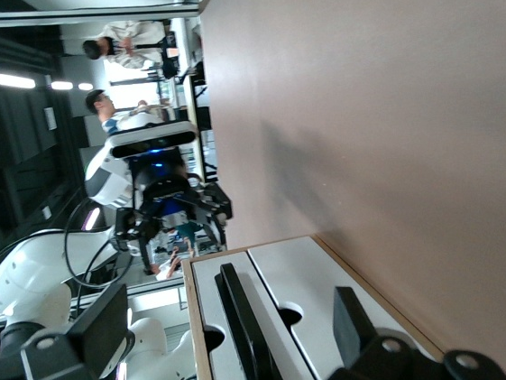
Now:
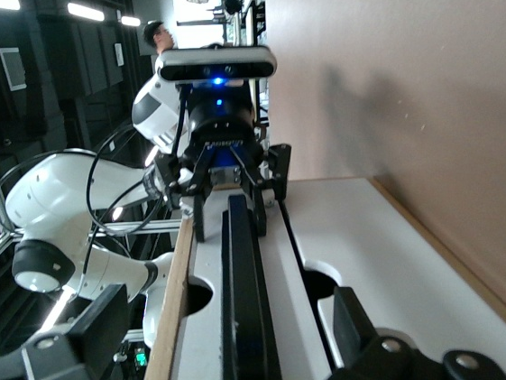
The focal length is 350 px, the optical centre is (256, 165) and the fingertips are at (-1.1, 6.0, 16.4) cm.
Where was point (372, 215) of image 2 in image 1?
[319, 266]
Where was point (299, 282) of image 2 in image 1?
[277, 317]
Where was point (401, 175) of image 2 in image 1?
[340, 232]
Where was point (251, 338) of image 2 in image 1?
[261, 348]
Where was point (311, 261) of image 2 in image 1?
[282, 302]
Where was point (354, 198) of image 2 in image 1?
[303, 253]
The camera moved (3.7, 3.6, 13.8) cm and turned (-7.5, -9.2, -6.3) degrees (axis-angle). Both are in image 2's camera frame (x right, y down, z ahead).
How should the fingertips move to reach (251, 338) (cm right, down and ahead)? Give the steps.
Same point in image 1: (261, 348)
Lens distortion: small
With the camera's turn undone = (261, 348) rotated by (7.5, 9.2, 6.3) degrees = (299, 297)
Disparity in x = 299 - 251 = 48 px
Pixels from centre = 299 - 256 = 43 px
Depth = (focal length * move right - pixels from centre * move ahead) / disparity = (350 * 3.7 - 43 * 13.8) / 48 = (1295 - 593.4) / 48 = 701.6 / 48 = 14.6 cm
Right of the camera = (x - centre x) * depth / focal length = (251 - 256) * 14.6 / 350 = -0.2 cm
Down from the camera = (y - centre y) * depth / focal length = (338 - 165) * 14.6 / 350 = 7.2 cm
From the fingertips = (right, down, depth) - fingertips = (-0.2, 7.2, 14.6) - (-1.1, 6.0, 16.4) = (0.9, 1.2, -1.8) cm
Between the fingers? maybe
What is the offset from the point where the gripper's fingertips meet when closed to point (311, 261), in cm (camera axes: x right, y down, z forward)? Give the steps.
Same point in image 1: (282, 302)
Lens distortion: small
With the camera's turn undone = (282, 302) rotated by (7.5, 9.2, 6.3) degrees = (325, 259)
Disparity in x = 325 - 311 = 14 px
Pixels from centre = 325 - 256 = 69 px
Depth = (focal length * move right - pixels from centre * move ahead) / disparity = (350 * 3.7 - 69 * 13.8) / 14 = (1295 - 952.2) / 14 = 342.8 / 14 = 24.5 cm
Right of the camera = (x - centre x) * depth / focal length = (311 - 256) * 24.5 / 350 = 3.9 cm
Down from the camera = (y - centre y) * depth / focal length = (261 - 165) * 24.5 / 350 = 6.7 cm
From the fingertips = (right, down, depth) - fingertips = (3.9, 6.7, 24.5) - (-1.1, 6.0, 16.4) = (5.0, 0.7, 8.1) cm
Between the fingers? no
